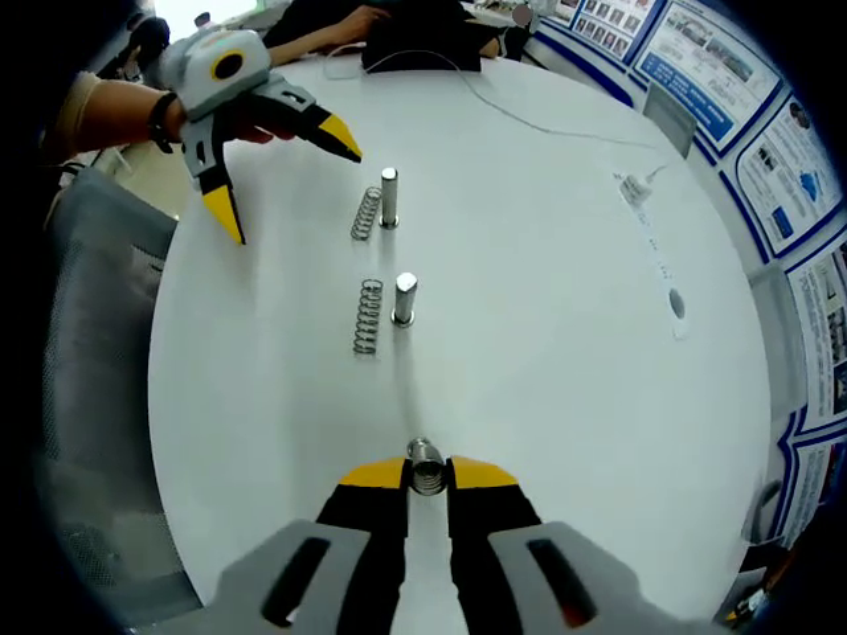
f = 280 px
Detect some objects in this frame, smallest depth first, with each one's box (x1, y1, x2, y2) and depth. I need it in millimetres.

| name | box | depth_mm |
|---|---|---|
| silver metal pin | [390, 273, 418, 328] | 147 |
| silver metal pin | [380, 167, 398, 229] | 212 |

